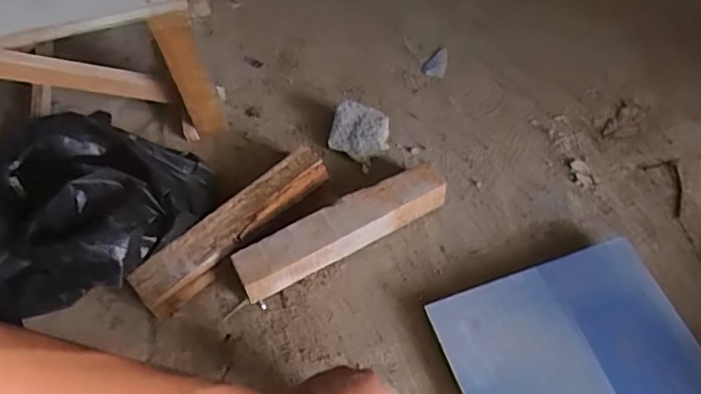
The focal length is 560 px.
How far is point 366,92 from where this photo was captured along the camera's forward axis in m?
0.751

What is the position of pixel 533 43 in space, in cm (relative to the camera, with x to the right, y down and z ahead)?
(25.2, -21.2, 77.1)

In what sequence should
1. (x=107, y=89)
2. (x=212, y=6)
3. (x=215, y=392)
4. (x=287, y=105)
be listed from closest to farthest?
(x=215, y=392) < (x=107, y=89) < (x=287, y=105) < (x=212, y=6)

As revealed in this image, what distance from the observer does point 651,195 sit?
647mm

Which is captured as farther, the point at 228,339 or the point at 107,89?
the point at 107,89

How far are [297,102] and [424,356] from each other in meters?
0.369

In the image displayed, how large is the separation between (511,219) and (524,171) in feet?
0.235

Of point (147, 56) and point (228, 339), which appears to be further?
point (147, 56)

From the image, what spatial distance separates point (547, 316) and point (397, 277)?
158 mm

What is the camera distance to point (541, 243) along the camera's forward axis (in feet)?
2.043

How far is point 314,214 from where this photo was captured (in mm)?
603

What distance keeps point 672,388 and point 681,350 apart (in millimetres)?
38

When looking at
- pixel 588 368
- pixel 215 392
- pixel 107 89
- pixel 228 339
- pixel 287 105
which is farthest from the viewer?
pixel 287 105

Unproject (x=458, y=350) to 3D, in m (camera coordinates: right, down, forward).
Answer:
(0.104, 0.148, 0.539)

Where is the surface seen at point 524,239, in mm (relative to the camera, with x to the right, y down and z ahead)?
(194, 48, 626)

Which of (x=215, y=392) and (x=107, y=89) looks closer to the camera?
(x=215, y=392)

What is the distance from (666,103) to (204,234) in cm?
59.0

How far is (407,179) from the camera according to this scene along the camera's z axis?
0.621 metres

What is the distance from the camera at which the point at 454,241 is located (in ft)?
2.063

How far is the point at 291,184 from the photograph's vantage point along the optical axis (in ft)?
2.057

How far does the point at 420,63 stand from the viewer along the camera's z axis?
0.777 metres

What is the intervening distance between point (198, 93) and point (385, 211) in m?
0.259

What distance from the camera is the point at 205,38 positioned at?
823 mm
